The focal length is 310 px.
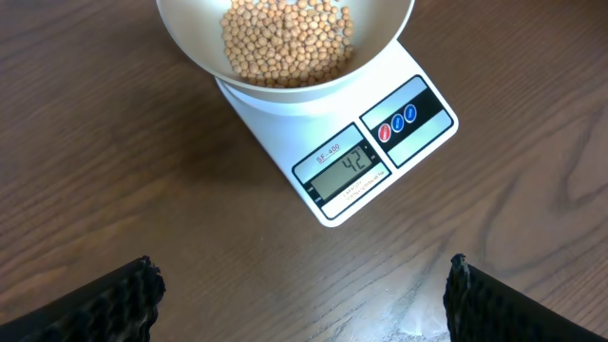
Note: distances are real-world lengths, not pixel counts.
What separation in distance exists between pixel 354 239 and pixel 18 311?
28.2 cm

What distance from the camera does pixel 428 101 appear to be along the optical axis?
269mm

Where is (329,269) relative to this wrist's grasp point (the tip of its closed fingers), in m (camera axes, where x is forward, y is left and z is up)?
(0.166, -0.020, -0.049)

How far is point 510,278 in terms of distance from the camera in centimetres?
26.2

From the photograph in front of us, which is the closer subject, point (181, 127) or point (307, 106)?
point (307, 106)

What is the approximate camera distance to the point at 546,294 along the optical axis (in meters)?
0.260

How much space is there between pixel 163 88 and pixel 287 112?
0.124m

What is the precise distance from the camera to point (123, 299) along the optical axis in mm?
80

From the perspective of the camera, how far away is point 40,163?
0.270 metres

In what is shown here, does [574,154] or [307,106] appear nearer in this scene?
[307,106]

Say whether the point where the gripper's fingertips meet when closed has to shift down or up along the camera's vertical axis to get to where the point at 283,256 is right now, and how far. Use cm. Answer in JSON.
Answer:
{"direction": "down", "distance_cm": 3.9}

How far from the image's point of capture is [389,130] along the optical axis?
10.40 inches

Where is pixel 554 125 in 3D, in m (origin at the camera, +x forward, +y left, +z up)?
(0.285, -0.232, 0.043)

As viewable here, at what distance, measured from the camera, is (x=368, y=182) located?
0.851ft

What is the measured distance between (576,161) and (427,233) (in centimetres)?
15.6

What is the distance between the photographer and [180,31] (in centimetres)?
19.4

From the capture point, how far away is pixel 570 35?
0.300m

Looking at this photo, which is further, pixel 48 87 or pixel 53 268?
pixel 48 87

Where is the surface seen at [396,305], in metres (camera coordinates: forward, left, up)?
(0.257, -0.076, -0.112)

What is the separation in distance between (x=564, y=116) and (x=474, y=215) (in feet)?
0.432

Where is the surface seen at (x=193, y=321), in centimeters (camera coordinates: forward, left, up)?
(25.2, 9.3, -12.3)

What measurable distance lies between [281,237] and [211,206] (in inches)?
2.63

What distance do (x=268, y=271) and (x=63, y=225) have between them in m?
0.181

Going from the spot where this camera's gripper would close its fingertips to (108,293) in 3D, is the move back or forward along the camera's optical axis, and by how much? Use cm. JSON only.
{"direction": "back", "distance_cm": 2.1}

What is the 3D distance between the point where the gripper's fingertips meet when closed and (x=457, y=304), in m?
0.048
